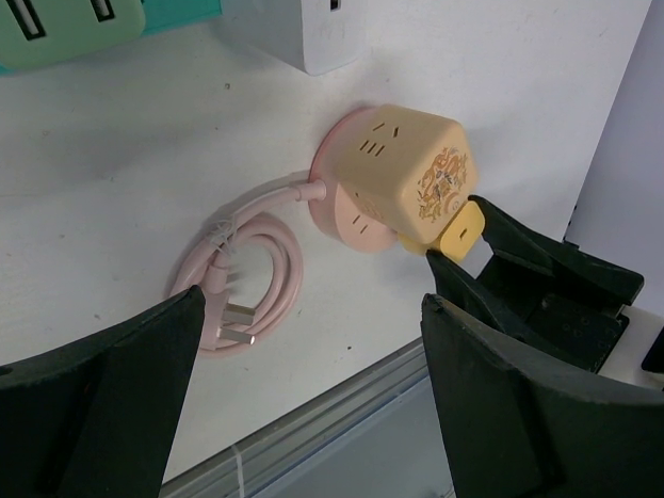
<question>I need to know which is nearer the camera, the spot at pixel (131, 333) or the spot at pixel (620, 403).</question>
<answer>The spot at pixel (620, 403).</answer>
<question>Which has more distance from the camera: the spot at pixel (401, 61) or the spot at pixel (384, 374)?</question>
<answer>The spot at pixel (384, 374).</answer>
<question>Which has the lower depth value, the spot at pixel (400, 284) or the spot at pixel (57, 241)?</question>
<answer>The spot at pixel (57, 241).</answer>
